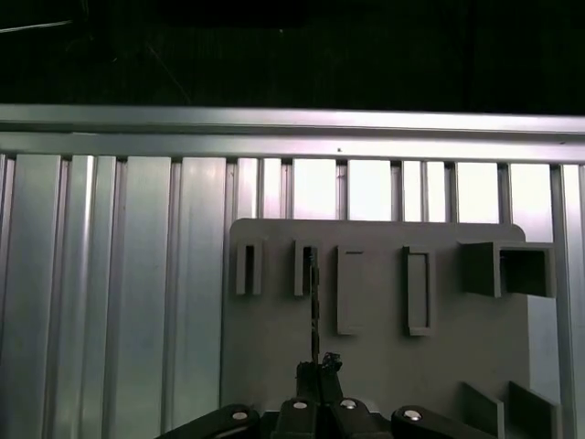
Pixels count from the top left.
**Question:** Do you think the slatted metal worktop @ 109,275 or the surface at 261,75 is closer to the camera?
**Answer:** slatted metal worktop @ 109,275

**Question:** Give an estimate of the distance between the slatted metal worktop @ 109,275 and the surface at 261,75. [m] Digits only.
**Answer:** 0.917

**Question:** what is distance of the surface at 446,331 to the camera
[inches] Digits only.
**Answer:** 9.6

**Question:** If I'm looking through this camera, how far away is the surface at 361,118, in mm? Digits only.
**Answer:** 259

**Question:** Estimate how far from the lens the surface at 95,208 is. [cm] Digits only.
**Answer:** 25.1

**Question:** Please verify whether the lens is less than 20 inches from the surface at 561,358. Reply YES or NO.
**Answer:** YES

